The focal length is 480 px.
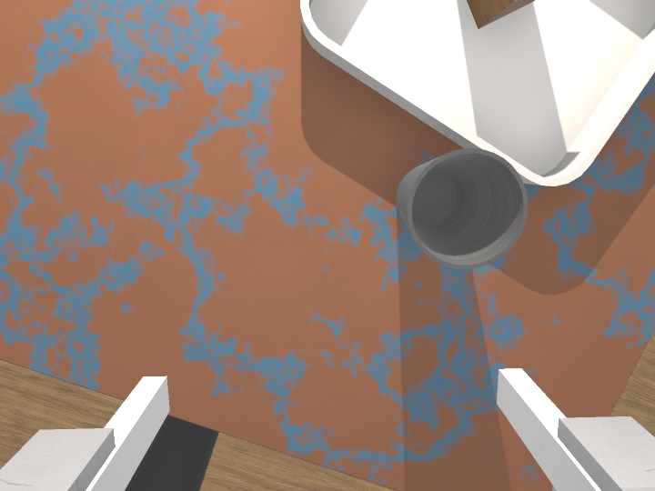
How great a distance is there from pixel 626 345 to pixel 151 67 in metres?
0.499

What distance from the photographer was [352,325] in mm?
447

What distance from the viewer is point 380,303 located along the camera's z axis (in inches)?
17.49

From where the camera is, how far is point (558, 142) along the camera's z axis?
42.0cm

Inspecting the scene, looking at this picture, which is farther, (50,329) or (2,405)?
(2,405)

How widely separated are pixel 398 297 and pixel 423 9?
24.7 centimetres

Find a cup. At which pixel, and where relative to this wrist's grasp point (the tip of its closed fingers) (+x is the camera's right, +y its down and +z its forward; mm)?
(464, 207), offset (114, -77, 255)

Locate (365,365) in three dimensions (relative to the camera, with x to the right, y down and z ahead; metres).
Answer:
(0.036, 0.113, 0.455)

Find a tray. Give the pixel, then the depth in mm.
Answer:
[499, 71], 408 mm

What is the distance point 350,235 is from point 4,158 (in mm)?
303

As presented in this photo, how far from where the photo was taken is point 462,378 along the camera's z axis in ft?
1.510

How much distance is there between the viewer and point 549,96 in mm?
413

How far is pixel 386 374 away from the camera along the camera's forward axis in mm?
457

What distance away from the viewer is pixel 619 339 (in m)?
0.458

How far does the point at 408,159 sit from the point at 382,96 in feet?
0.189

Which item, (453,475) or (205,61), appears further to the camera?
(453,475)

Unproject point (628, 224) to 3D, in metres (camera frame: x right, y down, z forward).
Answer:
(0.273, -0.019, 0.438)

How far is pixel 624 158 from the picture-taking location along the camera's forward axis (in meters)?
0.428
